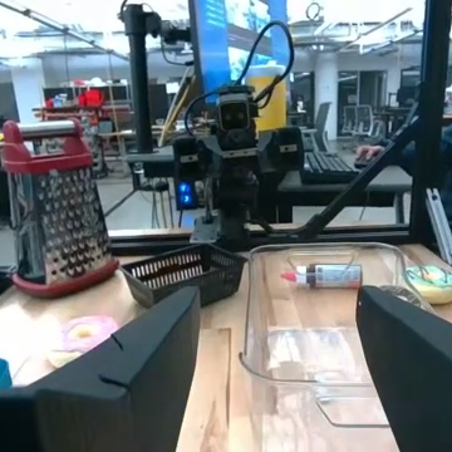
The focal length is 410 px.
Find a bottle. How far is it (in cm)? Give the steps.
Pixel: (317, 275)
Edges: (281, 276), (360, 276)
Size in pixels = 360 - 281 = 79 px
Physical size ≈ 12.1 cm
Depth = focal length × physical size / size in pixels = 410 × 12.1 / 79 = 62.8 cm
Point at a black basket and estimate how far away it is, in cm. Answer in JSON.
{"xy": [212, 275], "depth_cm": 56.0}
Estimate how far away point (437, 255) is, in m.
0.721
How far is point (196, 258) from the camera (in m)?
0.655
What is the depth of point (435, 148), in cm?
72.8
